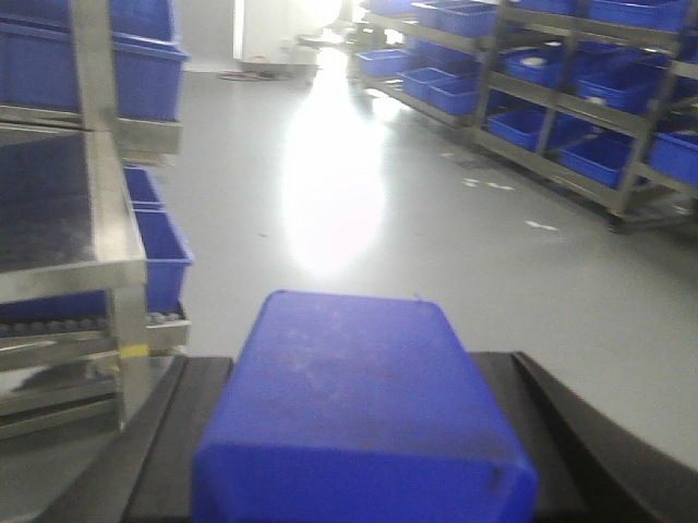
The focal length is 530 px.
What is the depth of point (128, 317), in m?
0.732
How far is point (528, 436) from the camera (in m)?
0.093
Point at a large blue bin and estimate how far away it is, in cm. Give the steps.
Location: (357, 414)
Endpoints: (216, 407), (497, 407)
Size in pixels = 497 - 216 = 281 px
Real size ≈ 4.2 cm
Depth = focal length × real size / size in pixels = 530 × 4.2 / 281 = 7.9 cm
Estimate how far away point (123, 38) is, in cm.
113.6
